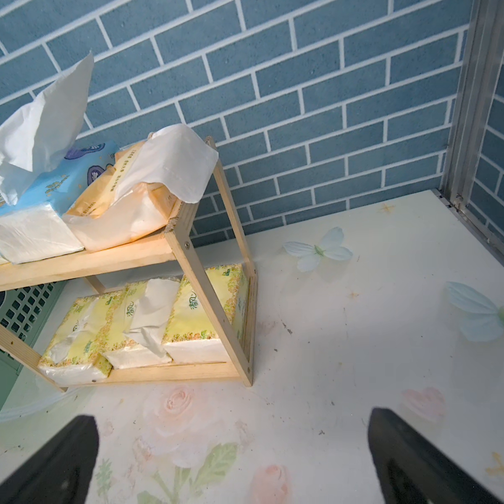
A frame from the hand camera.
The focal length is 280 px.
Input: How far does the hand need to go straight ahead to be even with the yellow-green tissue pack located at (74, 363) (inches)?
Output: 8.9
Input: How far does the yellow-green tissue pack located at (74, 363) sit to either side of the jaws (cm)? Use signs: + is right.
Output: -21.1
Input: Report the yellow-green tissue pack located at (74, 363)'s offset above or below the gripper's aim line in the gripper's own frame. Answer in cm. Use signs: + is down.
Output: 20.3
